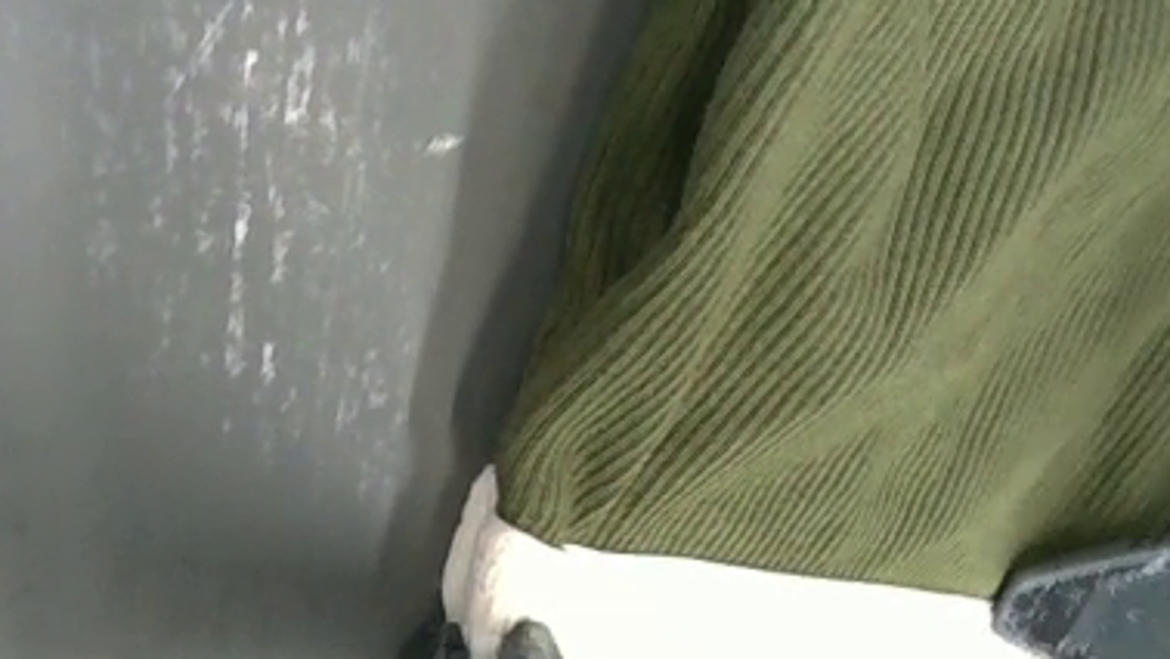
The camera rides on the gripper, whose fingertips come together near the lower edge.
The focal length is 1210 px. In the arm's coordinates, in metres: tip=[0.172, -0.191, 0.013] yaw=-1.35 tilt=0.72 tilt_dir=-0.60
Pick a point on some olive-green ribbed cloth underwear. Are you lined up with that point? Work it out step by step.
Olive-green ribbed cloth underwear: pixel (1032, 47)
Going straight down, the gripper lands at: (460, 635)
Error right in the picture ≈ 0.067 m
Error up in the picture ≈ 0.068 m
Picture right, in the arm's axes = (cos(yaw), sin(yaw)) = (cos(-1.35), sin(-1.35)) = (0.219, -0.976)
Picture up, in the arm's axes = (-sin(yaw), cos(yaw)) = (0.976, 0.219)
Move = error right × picture right + error up × picture up = 0.067 × (0.219, -0.976) + 0.068 × (0.976, 0.219) = (0.081, -0.051) m
Target = tip + move = (0.172, -0.191) + (0.081, -0.051) = (0.253, -0.242) m
Length of the move = √(0.081² + (-0.051)²) = 0.096 m
Lined up (within 0.02 m)? 0.096 ≥ 0.02, so no
